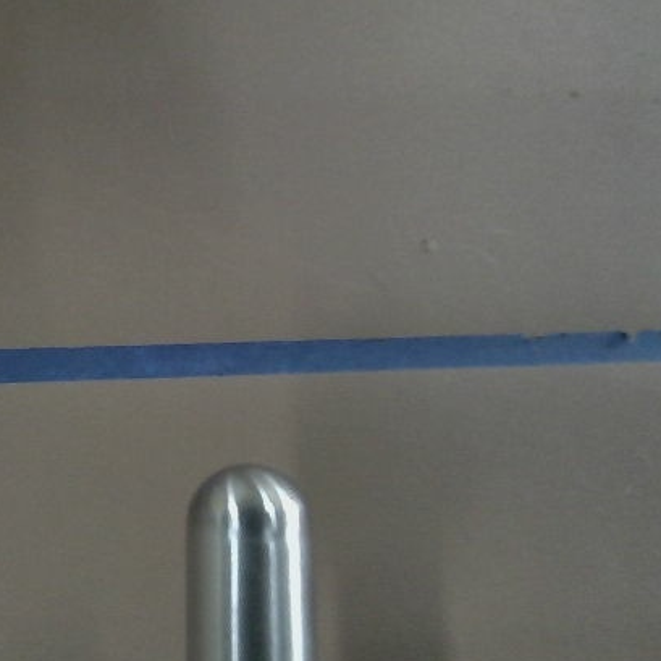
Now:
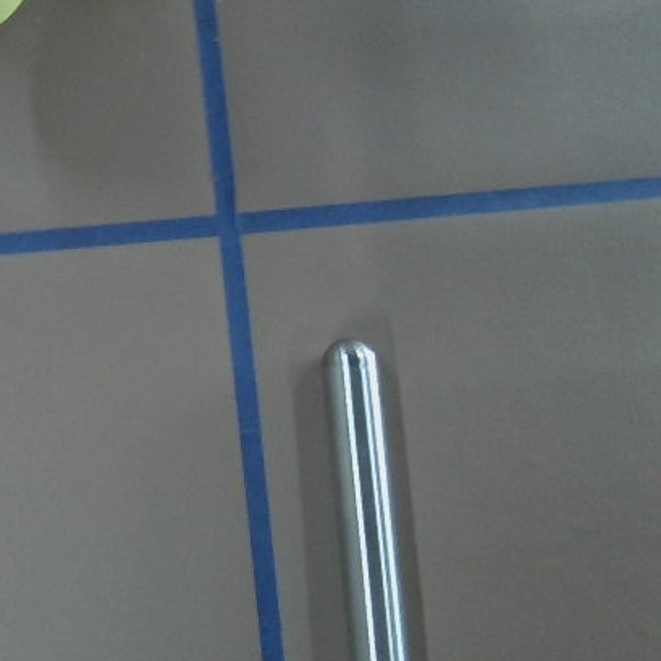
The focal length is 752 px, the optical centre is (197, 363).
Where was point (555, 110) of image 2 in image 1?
[248, 229]
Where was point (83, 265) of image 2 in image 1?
out of view
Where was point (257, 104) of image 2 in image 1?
out of view
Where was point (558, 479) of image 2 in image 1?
out of view
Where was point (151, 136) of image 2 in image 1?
out of view
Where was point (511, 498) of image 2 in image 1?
out of view
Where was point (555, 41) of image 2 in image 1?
[254, 127]
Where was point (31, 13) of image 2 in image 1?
out of view
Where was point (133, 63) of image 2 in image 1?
out of view
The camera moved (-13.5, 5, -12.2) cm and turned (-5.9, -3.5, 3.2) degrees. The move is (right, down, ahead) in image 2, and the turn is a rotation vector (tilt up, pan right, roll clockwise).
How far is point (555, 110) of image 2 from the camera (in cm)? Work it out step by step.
Match in image 1: (248, 229)
Lens distortion: small
With the camera's turn undone = (248, 229) rotated by (5.9, 3.5, -3.2) degrees = (286, 142)
Disparity in x = 286 - 555 = -269 px
Pixels from centre = 286 - 197 = 89 px
Depth = (focal length * move right - pixels from centre * move ahead) / disparity = (752 * (-13.5) - 89 * (-12.2)) / (-269) = (-10152 - (-1085.8)) / (-269) = -9066.2 / (-269) = 33.7 cm
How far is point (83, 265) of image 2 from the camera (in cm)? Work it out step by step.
Match in image 1: out of view, so can't triangulate
Estimated depth ≈ 33.3 cm
